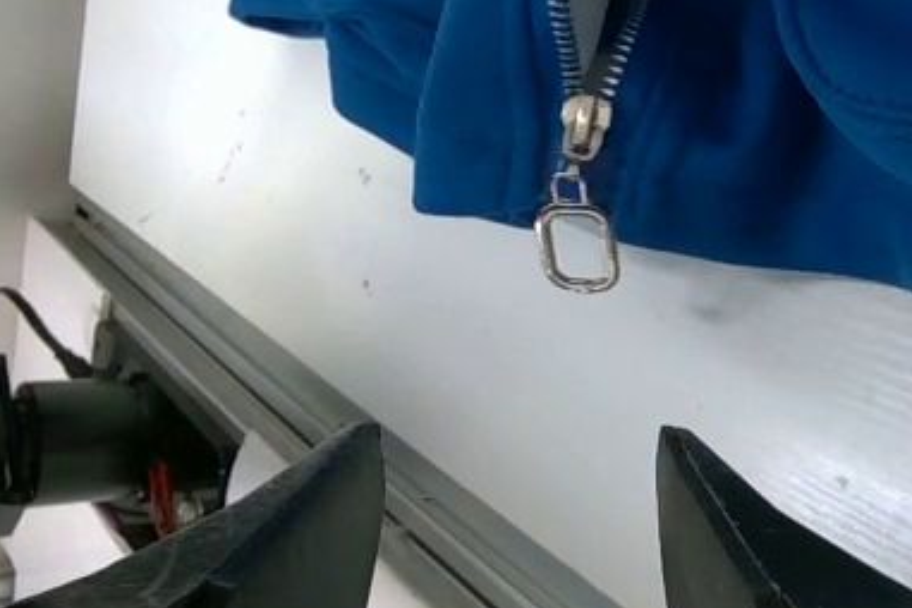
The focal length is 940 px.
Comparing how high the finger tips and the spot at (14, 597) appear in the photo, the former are higher.
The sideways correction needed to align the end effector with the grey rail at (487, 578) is 15 millimetres to the left.
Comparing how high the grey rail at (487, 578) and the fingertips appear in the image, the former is lower.
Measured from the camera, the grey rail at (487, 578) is 296 millimetres away.
